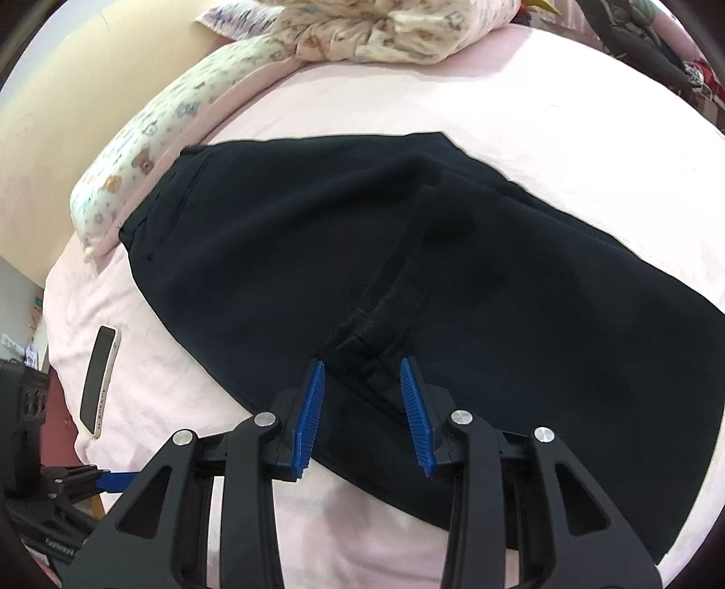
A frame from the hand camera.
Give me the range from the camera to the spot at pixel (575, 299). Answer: ~14.0 cm
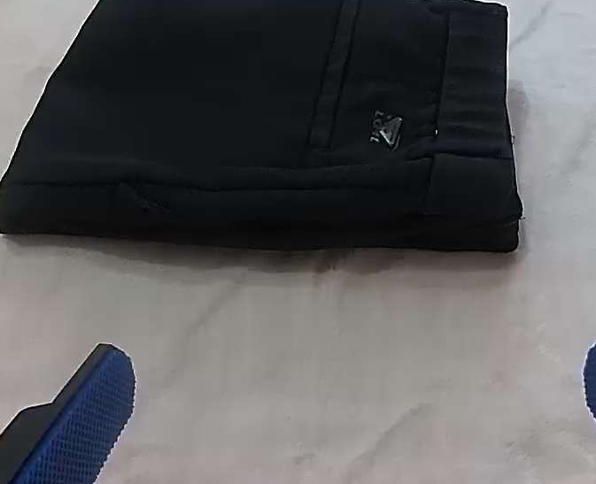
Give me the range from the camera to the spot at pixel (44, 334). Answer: ~27.5 cm
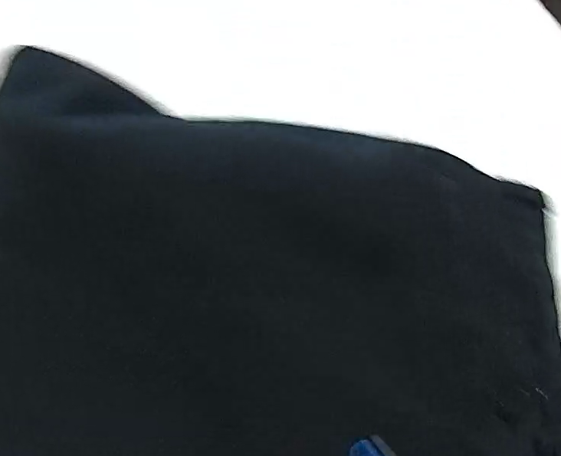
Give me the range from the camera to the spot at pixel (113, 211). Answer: ~17.0 cm
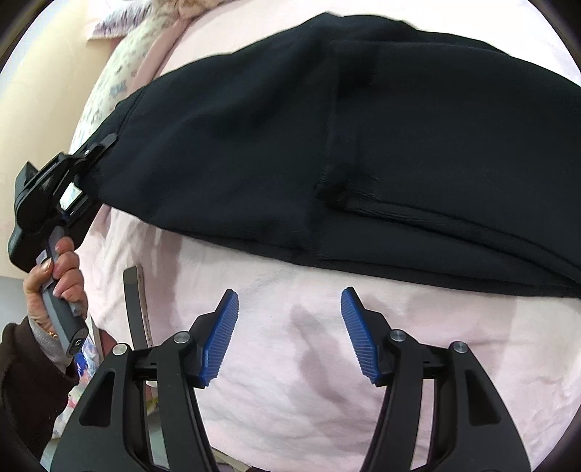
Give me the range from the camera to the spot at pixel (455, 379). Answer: ~4.7 cm
